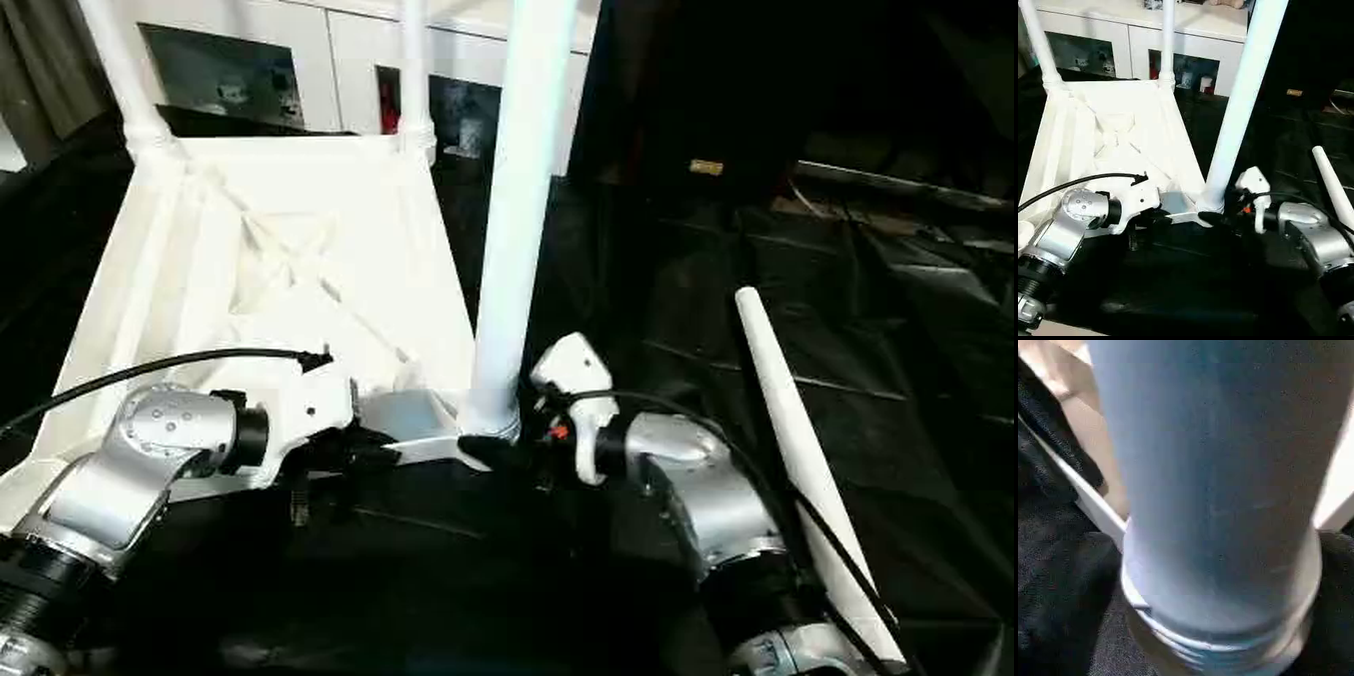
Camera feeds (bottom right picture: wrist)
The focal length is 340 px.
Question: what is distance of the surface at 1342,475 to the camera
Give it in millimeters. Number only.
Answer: 199

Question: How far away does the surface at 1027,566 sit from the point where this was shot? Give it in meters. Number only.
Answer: 0.184

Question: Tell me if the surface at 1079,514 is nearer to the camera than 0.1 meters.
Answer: no

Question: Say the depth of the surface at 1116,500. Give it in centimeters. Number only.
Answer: 20.1

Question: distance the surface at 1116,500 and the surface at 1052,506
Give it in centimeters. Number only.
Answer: 4.3

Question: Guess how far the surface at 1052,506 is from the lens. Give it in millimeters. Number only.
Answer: 209

